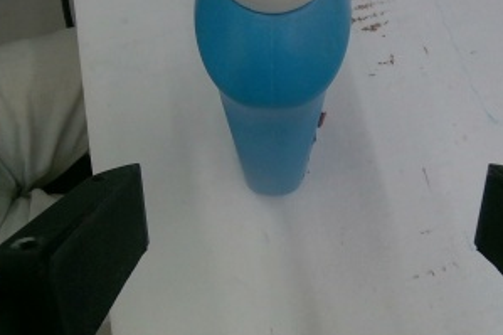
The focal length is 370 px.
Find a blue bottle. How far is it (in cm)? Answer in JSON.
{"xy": [273, 10], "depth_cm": 9.9}
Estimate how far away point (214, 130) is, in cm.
27.7
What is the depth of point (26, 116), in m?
0.42
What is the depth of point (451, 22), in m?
0.30
